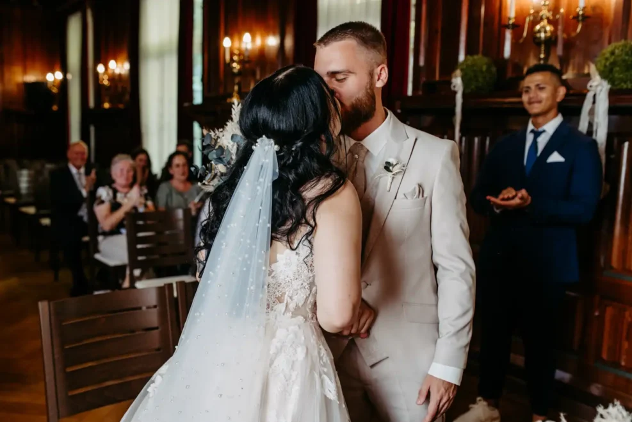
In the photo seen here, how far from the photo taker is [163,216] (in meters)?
3.99

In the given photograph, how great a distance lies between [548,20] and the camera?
11.3 feet

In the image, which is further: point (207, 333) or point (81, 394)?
point (81, 394)

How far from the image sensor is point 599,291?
127 inches

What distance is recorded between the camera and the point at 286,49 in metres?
6.09

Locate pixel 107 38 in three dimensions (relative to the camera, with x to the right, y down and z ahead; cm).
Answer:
(-381, -315, 1062)

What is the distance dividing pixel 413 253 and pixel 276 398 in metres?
0.56

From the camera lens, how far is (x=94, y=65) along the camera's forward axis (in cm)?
1116

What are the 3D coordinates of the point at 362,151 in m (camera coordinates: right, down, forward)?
(0.14, -0.18, 1.74)

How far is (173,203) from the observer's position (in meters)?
5.14

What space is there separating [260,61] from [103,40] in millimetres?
5516

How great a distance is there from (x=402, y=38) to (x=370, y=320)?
3498mm

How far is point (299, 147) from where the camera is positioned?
1373 mm

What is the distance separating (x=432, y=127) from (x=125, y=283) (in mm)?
2512

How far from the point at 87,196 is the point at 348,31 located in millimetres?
4029

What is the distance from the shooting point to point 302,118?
1.35 m

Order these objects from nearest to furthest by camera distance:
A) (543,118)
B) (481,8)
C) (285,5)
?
(543,118), (481,8), (285,5)

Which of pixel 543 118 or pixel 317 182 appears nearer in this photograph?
pixel 317 182

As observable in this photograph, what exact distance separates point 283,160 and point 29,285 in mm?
5716

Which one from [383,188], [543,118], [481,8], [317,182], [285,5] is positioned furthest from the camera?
[285,5]

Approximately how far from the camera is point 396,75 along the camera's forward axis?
467 cm

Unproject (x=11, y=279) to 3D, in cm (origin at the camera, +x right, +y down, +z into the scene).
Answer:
(-336, 76, 642)

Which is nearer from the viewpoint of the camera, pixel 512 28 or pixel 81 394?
pixel 81 394
